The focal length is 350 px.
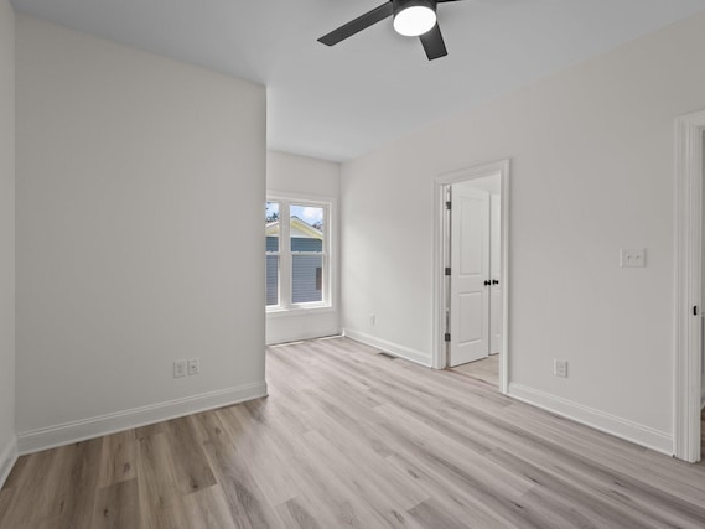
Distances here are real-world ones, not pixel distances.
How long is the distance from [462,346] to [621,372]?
169 centimetres

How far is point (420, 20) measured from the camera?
5.95 feet

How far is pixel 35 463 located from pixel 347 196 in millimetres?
4175

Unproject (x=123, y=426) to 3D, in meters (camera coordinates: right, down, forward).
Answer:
(-1.58, 1.12, 2.43)

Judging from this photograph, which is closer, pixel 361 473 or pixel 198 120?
pixel 361 473

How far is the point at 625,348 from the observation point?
2364 mm

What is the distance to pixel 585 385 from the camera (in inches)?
100

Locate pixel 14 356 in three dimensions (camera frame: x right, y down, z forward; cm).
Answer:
(-202, 55, 210)

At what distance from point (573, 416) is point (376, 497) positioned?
5.68 feet

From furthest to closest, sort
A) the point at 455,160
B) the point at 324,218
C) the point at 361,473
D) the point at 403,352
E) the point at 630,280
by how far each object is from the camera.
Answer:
the point at 324,218
the point at 403,352
the point at 455,160
the point at 630,280
the point at 361,473

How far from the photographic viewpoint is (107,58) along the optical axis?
94.0 inches

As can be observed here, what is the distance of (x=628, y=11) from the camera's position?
2048mm

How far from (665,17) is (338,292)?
427cm

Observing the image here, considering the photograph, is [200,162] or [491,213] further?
[491,213]

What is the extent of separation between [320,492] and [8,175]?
246 centimetres

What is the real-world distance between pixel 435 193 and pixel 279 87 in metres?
1.87

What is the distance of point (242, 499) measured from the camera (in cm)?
174

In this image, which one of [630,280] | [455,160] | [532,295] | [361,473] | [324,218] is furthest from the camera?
[324,218]

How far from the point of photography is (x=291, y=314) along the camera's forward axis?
4.88 m

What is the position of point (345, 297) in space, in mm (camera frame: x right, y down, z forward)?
(-109, 499, 5246)

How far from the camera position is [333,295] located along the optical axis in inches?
208

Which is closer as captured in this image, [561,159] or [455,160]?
[561,159]

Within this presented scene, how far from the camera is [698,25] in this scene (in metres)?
2.04
